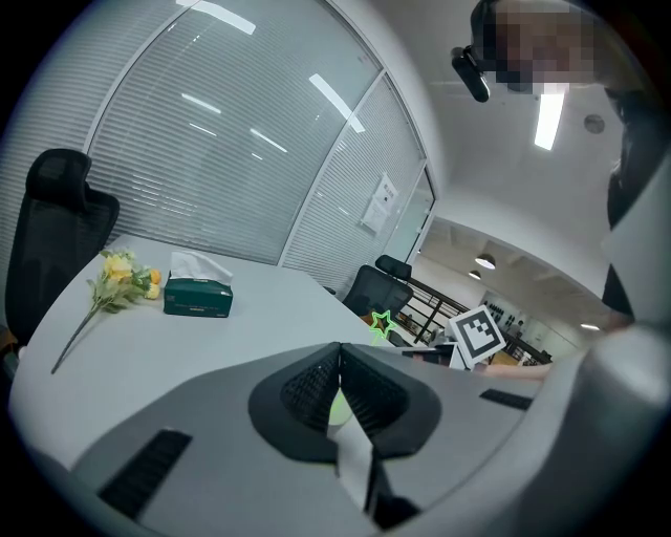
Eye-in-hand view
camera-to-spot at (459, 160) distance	210 centimetres.
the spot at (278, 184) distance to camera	71 centimetres.
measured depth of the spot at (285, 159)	68 centimetres.
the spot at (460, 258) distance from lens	385 centimetres.
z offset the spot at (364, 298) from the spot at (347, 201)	24 centimetres.
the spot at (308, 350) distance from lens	9 centimetres.
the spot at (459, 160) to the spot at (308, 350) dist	358 centimetres.
